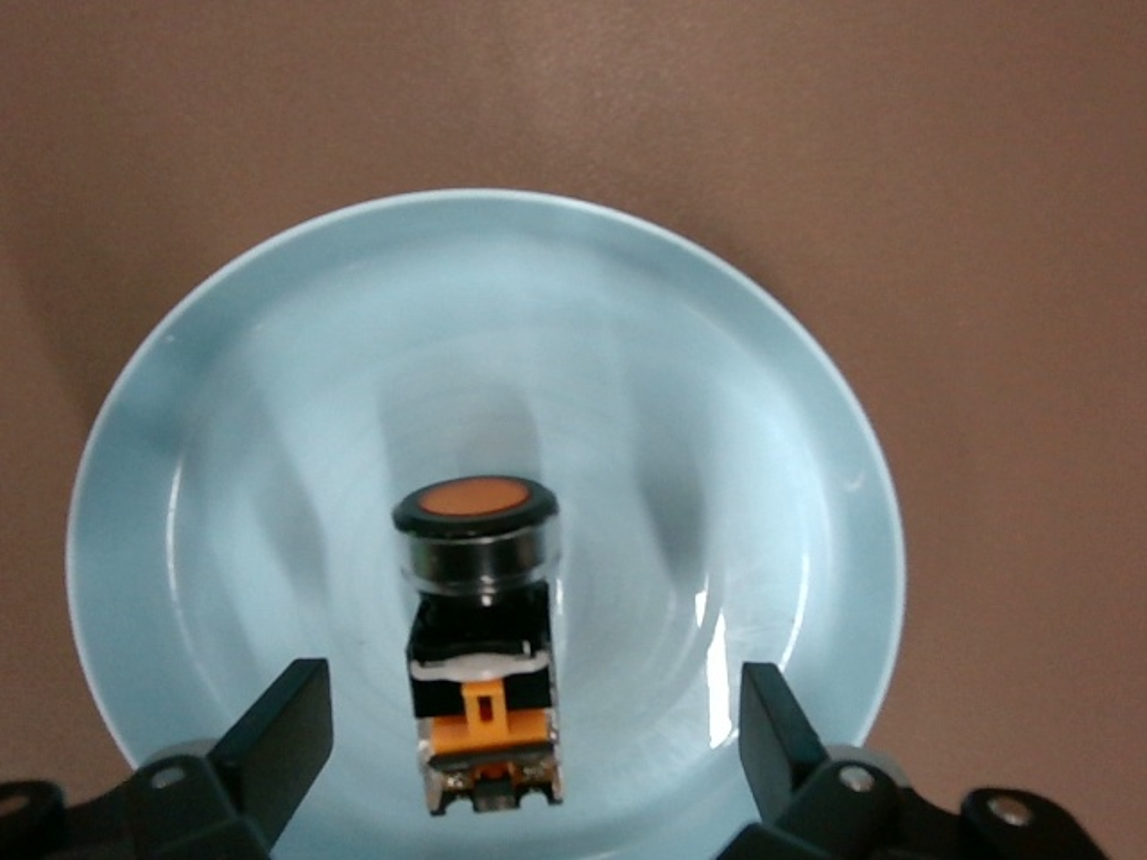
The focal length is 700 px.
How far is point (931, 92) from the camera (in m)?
0.15
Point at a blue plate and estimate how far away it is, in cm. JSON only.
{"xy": [269, 448], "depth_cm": 16.0}
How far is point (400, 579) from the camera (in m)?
0.17
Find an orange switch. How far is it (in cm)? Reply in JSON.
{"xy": [477, 627], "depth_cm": 14.0}
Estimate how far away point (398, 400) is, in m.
0.16
